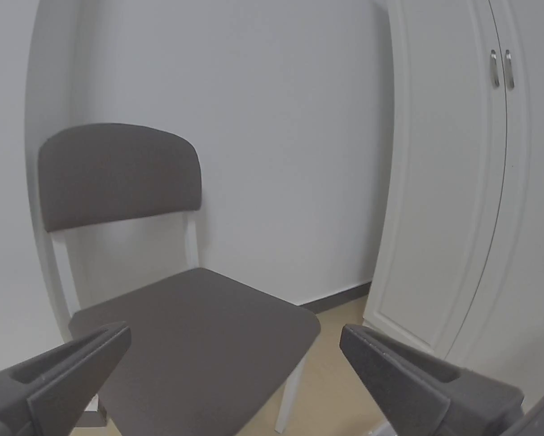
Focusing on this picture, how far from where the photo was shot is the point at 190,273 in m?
0.56

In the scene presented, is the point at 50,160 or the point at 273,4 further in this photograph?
the point at 273,4

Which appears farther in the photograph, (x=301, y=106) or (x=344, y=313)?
(x=344, y=313)

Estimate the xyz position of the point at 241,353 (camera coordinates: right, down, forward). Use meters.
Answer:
(-0.043, 0.218, 0.338)

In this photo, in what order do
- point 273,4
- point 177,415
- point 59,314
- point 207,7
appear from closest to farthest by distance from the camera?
point 177,415 < point 59,314 < point 207,7 < point 273,4

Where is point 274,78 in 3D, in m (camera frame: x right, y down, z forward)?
(0.020, -0.485, 0.740)

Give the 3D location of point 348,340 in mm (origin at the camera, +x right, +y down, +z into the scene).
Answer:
(33, 50, 89)

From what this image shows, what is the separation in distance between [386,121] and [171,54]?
3.334ft

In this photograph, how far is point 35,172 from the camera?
0.955 ft

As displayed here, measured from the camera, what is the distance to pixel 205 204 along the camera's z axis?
73.0cm

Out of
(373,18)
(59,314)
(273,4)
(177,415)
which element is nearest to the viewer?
(177,415)

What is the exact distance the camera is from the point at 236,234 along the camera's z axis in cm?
81.1

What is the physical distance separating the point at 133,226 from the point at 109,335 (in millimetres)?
655

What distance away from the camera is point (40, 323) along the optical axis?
31.1 cm

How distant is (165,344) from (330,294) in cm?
96.6

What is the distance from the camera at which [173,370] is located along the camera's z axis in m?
0.28

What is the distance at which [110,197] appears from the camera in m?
0.38

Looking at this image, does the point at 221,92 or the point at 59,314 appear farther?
the point at 221,92

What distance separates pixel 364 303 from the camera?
4.138ft

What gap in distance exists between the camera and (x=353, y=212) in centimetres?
108.6

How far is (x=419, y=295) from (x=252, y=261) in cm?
63.3

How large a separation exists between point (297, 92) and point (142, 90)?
1.776 ft

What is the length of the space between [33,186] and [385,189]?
4.479 ft
